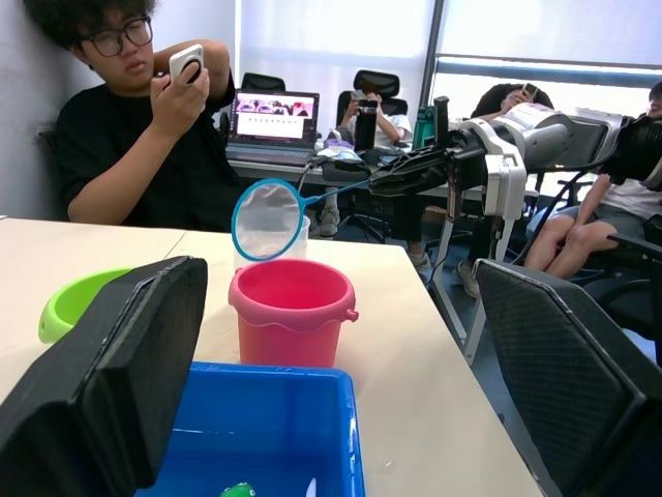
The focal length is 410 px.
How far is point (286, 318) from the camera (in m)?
0.322
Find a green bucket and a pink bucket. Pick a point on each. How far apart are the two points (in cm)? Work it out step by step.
Green bucket: at (65, 308), depth ≈ 32.4 cm
Pink bucket: at (286, 331), depth ≈ 32.6 cm
Offset in the image plane ≈ 17.7 cm
Depth offset = 32.6 - 32.4 = 0.2 cm
Straight-line distance = √(offset in the image plane² + depth offset²) = √(17.7² + 0.2²) = 17.7 cm
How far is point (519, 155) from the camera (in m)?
0.339
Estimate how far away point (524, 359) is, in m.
0.077
